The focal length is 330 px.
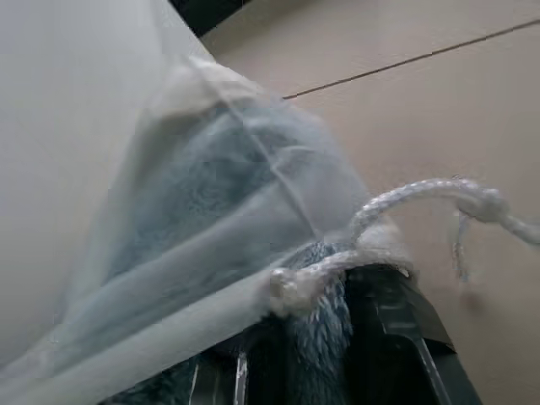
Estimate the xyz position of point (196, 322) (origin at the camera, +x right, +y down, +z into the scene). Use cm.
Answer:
(-1.2, 2.2, 6.2)

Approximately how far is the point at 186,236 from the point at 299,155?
0.034 meters

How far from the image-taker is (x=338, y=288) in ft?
0.213

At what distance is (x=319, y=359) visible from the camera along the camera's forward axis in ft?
0.204

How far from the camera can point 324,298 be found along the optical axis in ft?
0.209

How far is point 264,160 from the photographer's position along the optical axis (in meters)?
0.084

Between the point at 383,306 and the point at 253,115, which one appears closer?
the point at 383,306

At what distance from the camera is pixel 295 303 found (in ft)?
0.204

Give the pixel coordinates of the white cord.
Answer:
[397,202]

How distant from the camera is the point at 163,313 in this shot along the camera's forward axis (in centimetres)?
7.0

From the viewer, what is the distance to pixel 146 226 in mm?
92

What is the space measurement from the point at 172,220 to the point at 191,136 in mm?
25

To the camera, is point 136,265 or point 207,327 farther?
point 136,265

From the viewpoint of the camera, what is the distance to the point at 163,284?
7.6 centimetres

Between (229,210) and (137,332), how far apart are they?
0.109ft

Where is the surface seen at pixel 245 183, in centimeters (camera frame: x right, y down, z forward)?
(-0.4, -0.5, 8.5)
